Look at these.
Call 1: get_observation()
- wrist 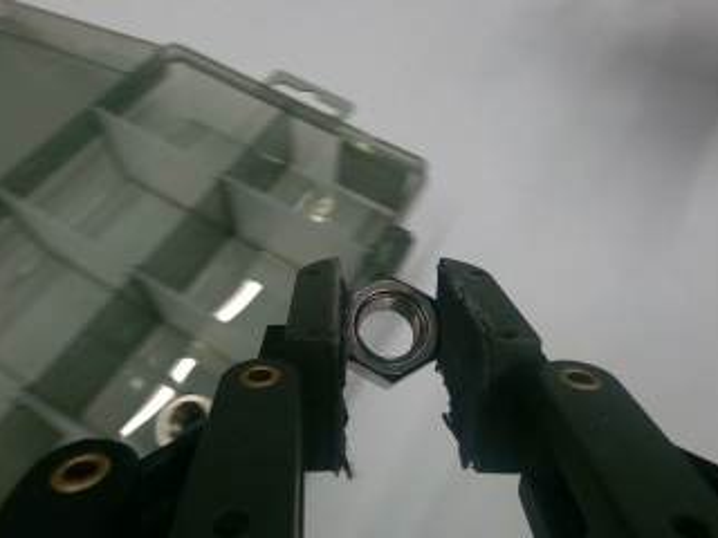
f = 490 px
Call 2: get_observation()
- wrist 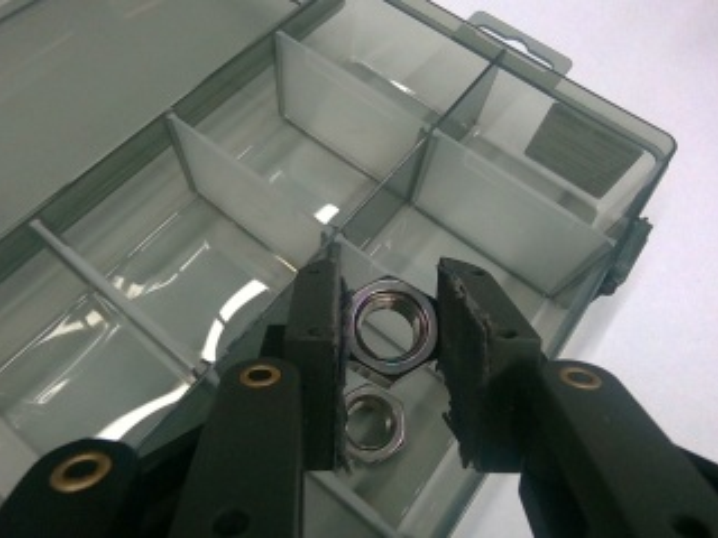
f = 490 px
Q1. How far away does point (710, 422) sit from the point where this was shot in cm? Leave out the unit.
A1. 16.3

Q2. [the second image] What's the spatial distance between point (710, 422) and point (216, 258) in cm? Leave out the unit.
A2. 17.6

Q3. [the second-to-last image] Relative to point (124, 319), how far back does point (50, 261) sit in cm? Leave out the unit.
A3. 3.5

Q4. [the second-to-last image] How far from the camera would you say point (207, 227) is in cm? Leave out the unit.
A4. 19.0

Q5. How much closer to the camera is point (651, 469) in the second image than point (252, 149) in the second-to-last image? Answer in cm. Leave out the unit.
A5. 13.8

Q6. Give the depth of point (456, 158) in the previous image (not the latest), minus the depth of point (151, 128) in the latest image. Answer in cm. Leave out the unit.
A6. 11.2

